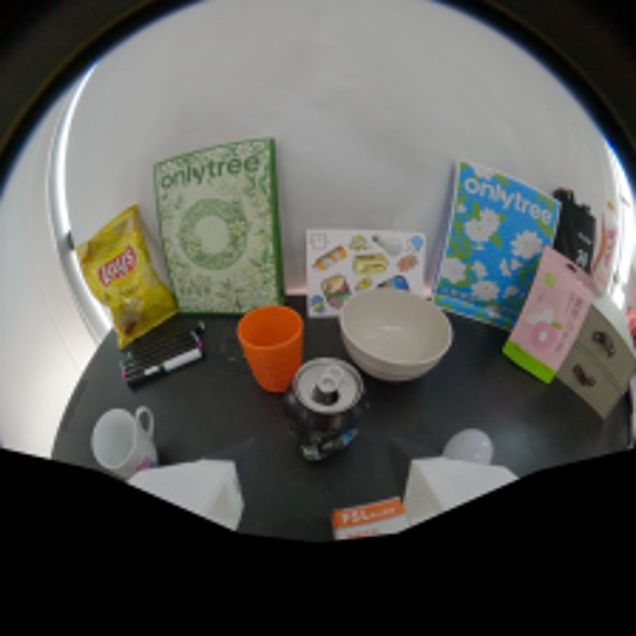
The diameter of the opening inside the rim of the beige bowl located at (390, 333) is 138 mm.
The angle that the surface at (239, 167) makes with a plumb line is 7°.
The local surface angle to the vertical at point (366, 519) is 88°.
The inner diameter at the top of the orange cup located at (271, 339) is 66 mm.
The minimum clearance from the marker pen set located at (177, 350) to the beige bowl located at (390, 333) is 207 mm.
